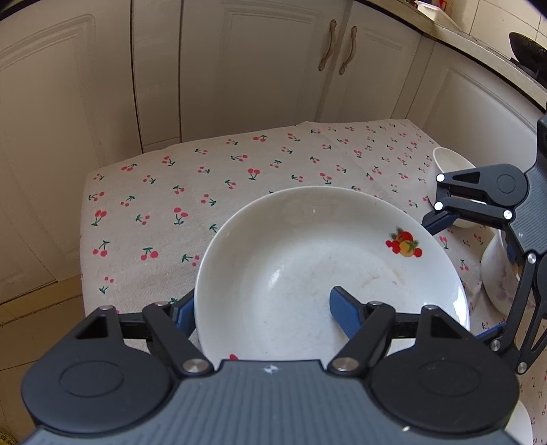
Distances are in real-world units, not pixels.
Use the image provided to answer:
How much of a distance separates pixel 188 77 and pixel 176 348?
47.7 centimetres

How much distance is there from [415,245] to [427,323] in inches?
4.47

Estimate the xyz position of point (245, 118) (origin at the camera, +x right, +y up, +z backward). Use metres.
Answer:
(-0.059, 0.254, -0.542)

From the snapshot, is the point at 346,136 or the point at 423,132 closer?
the point at 346,136

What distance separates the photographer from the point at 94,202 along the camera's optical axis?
191 mm

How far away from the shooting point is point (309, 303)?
0.160 m

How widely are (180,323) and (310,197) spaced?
124 millimetres

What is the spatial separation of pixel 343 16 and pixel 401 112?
47.0 cm

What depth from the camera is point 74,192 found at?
1.383 feet

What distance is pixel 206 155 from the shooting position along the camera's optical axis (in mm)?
249

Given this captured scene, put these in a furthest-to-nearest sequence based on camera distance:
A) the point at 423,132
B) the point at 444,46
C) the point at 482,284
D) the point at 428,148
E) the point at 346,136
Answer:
the point at 444,46 > the point at 423,132 > the point at 428,148 > the point at 346,136 > the point at 482,284

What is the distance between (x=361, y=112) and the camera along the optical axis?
72.1 cm

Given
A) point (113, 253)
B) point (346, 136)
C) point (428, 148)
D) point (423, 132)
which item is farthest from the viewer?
point (423, 132)

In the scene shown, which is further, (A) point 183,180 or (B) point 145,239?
(A) point 183,180

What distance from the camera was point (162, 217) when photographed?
0.632 ft

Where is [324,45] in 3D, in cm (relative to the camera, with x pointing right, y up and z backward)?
(12.5, 43.2, -47.4)

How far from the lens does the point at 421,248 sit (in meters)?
0.170

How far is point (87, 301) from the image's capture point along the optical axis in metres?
0.141

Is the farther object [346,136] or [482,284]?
[346,136]

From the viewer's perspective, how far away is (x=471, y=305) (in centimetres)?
17.7

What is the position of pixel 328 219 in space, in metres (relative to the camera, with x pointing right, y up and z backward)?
(0.043, 0.008, -0.190)

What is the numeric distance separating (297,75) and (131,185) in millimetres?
480

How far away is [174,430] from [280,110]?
63.0cm
